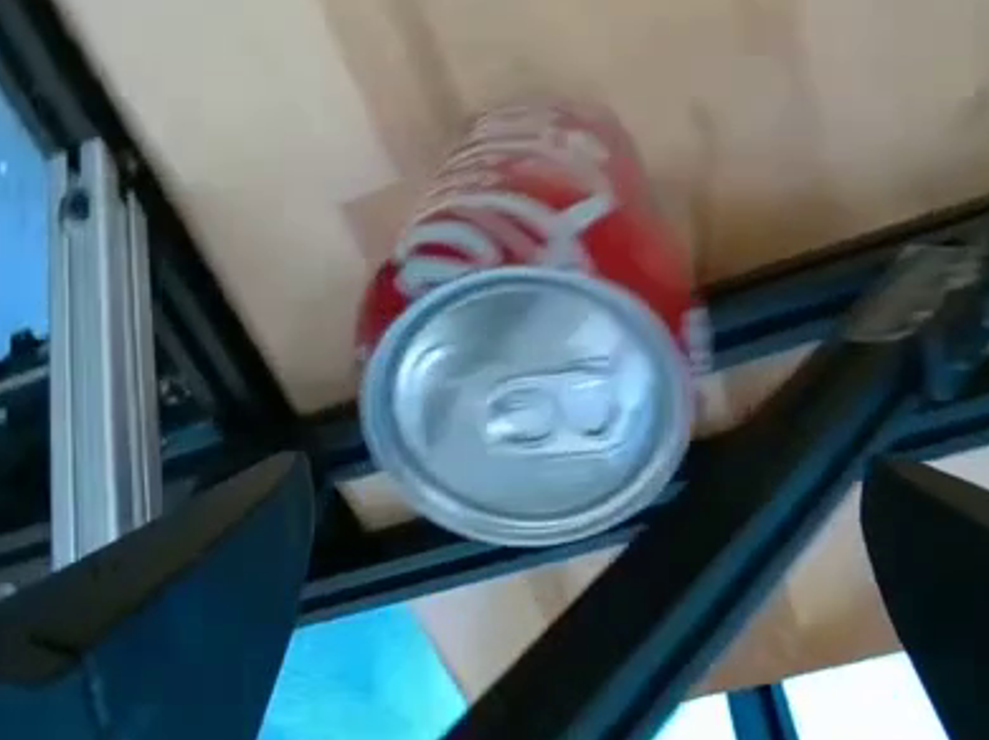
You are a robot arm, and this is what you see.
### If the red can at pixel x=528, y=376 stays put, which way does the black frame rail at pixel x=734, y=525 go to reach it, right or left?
left

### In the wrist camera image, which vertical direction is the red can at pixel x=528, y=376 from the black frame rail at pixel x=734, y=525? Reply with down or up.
up

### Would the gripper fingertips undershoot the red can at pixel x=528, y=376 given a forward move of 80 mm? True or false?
false

